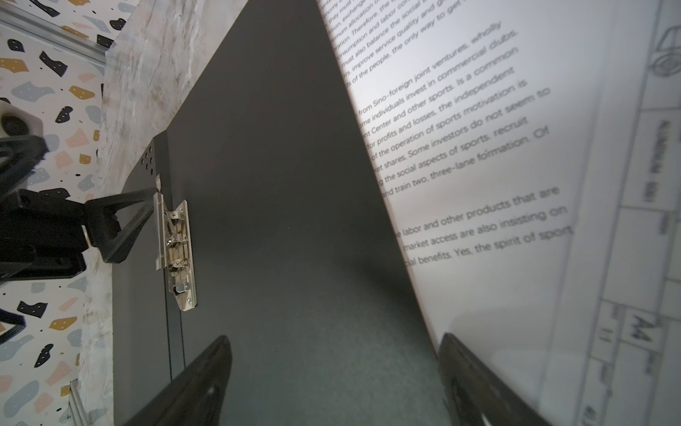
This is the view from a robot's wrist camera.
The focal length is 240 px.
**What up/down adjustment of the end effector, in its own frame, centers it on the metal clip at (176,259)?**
6 cm down.

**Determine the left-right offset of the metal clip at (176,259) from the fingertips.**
16 cm left.

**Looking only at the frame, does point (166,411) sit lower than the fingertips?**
Yes.

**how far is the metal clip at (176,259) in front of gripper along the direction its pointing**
13 cm.

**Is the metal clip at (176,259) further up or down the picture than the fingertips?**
Up.

